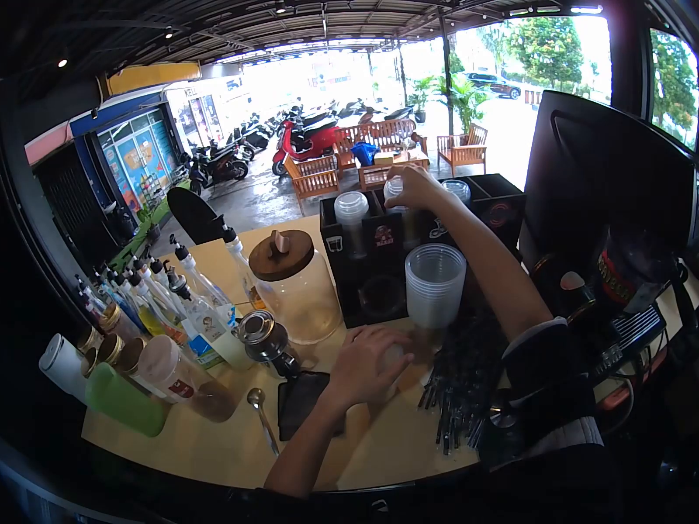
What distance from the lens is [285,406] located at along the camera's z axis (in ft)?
1.471

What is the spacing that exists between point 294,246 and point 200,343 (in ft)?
1.056

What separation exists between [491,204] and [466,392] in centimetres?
34.8

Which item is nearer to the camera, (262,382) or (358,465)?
(358,465)

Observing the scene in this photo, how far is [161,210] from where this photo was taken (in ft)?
15.499

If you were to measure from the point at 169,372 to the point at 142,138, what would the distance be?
28.674 ft

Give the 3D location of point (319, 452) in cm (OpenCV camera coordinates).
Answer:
(-4.4, 25.5, 29.2)

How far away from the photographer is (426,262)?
1.340 ft

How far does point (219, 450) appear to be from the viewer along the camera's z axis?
15.28 inches

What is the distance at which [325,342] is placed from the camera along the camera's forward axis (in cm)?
55.9

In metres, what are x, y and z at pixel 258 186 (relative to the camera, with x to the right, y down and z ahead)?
(-1.861, -1.543, 5.118)

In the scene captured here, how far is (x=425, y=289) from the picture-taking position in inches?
15.75

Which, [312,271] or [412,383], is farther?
[312,271]

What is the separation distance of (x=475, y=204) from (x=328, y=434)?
45.1 cm

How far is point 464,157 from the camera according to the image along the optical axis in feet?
12.536

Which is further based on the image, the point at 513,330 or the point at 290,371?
the point at 290,371

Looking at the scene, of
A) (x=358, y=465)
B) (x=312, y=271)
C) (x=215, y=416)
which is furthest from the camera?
(x=312, y=271)

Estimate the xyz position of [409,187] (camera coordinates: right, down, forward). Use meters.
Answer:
(0.091, -0.116, 0.394)

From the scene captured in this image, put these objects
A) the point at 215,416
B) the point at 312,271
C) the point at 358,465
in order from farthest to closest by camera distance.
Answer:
1. the point at 312,271
2. the point at 215,416
3. the point at 358,465

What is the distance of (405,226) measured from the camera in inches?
19.38

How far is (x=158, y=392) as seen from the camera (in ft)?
1.412

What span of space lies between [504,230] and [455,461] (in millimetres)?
455

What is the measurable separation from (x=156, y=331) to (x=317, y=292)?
1.572 feet
